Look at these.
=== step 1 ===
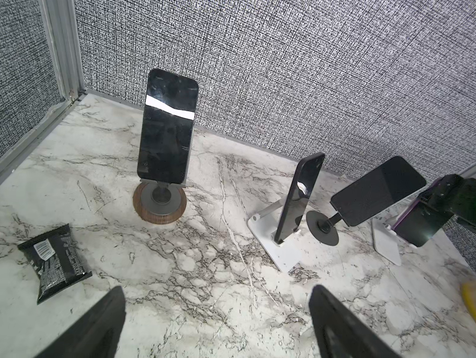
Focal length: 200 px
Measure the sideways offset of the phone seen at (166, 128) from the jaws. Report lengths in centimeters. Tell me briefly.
Probably 7.0 centimetres to the left.
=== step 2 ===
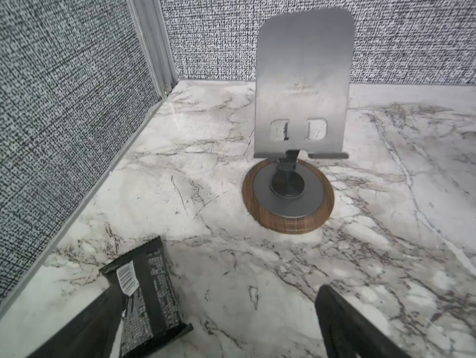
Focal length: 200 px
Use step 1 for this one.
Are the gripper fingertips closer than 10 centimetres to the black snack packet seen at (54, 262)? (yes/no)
no
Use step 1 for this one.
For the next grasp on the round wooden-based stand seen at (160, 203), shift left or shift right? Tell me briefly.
It's left for the round wooden-based stand seen at (160, 203).
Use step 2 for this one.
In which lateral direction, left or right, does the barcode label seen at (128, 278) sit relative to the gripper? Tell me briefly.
Confirmed: left.
